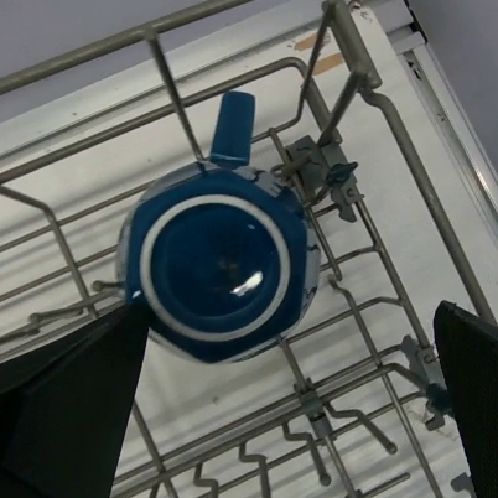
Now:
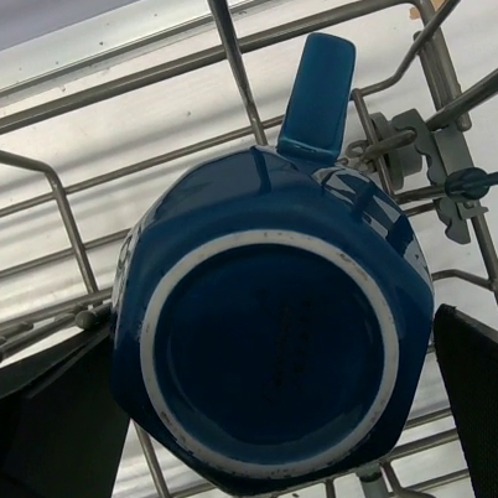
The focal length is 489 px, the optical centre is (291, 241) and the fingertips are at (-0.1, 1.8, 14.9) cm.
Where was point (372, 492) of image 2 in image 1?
[319, 429]
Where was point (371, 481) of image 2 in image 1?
[317, 420]
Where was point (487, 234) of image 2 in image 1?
[367, 213]
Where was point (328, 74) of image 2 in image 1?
[238, 112]
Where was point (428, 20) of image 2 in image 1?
[304, 75]
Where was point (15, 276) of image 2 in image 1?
[17, 301]
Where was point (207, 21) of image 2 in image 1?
[158, 90]
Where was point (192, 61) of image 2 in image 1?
[147, 117]
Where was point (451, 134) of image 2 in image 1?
[332, 147]
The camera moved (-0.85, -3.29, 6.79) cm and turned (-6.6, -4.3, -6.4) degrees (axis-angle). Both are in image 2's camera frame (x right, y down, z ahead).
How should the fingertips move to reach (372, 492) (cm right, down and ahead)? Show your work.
Same point in image 1: (319, 429)
Lens distortion: small
Without the rotation = (319, 429) rotated by (6.6, 4.3, 6.4) degrees = (337, 372)
Shift in y = 372 - 492 = -120 px
Pixels from centre = 372 - 241 = 131 px
Depth = (focal length · move down - pixels from centre · move ahead) / shift = (489 · (-3.29) - 131 · 6.79) / (-120) = (-1608.81 - 889.49) / (-120) = -2498.3 / (-120) = 20.8 cm
Right of the camera = (x - centre x) · depth / focal length = (372 - 291) · 20.8 / 489 = 3.4 cm
Down from the camera = (y - centre y) · depth / focal length = (492 - 241) · 20.8 / 489 = 10.7 cm
Offset = (right, down, depth) - fingertips = (3.4, 10.7, 20.8) - (-0.1, 1.8, 14.9) = (3.5, 8.9, 5.9) cm
Between the fingers? no
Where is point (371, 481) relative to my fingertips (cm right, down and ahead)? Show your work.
Same point in image 1: (317, 420)
Lens distortion: small
Without the rotation = (317, 420) rotated by (6.6, 4.3, 6.4) degrees = (336, 363)
Shift in y = 363 - 481 = -118 px
Pixels from centre = 363 - 241 = 122 px
Depth = (focal length · move down - pixels from centre · move ahead) / shift = (489 · (-3.29) - 122 · 6.79) / (-118) = (-1608.81 - 828.38) / (-118) = -2437.19 / (-118) = 20.7 cm
Right of the camera = (x - centre x) · depth / focal length = (371 - 291) · 20.7 / 489 = 3.4 cm
Down from the camera = (y - centre y) · depth / focal length = (481 - 241) · 20.7 / 489 = 10.2 cm
Offset = (right, down, depth) - fingertips = (3.4, 10.2, 20.7) - (-0.1, 1.8, 14.9) = (3.5, 8.4, 5.8) cm
Between the fingers? no
